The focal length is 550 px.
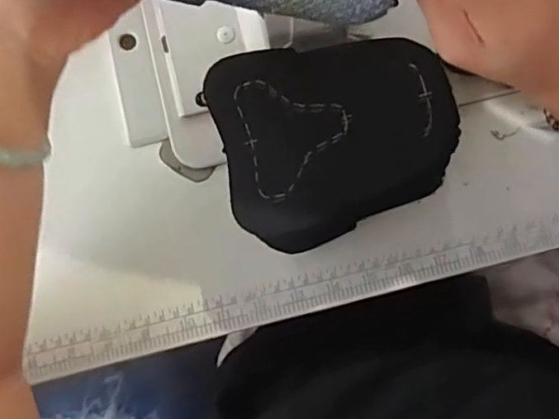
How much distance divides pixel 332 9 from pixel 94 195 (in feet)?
0.837

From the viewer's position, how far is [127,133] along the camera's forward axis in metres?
0.415

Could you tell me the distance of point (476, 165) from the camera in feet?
1.291

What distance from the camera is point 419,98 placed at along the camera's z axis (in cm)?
31.8

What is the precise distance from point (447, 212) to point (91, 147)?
26.2 centimetres

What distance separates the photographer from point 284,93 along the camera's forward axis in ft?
1.060

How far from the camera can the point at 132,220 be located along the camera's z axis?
1.346 ft

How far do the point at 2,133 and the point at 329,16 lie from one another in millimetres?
168

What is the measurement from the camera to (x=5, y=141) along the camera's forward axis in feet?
0.917

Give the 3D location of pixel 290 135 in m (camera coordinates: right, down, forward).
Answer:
(0.007, -0.045, 0.324)

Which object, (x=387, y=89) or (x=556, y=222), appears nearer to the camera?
(x=387, y=89)

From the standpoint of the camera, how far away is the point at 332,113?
321 mm

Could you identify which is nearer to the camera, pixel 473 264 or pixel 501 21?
pixel 501 21

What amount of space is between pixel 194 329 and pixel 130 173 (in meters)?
0.119

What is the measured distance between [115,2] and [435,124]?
7.40 inches

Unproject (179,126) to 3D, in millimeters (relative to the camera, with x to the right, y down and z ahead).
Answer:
(-72, -62, 407)

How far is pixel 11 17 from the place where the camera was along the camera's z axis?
243mm

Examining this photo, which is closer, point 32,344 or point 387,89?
point 387,89

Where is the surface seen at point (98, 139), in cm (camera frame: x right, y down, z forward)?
(-13.1, -5.3, 41.6)

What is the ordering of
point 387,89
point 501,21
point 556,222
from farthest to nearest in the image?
point 556,222 → point 387,89 → point 501,21

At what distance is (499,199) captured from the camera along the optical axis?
0.390 m

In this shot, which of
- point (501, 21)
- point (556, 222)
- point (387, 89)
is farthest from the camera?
point (556, 222)

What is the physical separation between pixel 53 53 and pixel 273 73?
11.8 centimetres
